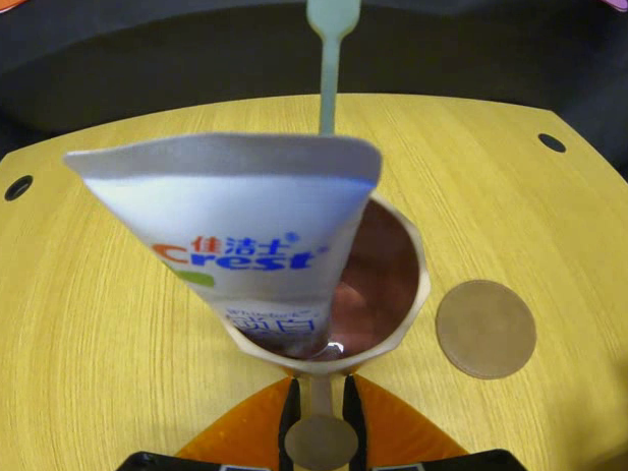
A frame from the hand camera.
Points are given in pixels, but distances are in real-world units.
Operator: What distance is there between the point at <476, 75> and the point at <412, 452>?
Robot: Approx. 54.6 cm
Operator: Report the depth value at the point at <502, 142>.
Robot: Approx. 38.4 cm
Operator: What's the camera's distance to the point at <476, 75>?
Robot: Approx. 41.1 cm
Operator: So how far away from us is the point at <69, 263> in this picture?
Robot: Approx. 26.3 cm
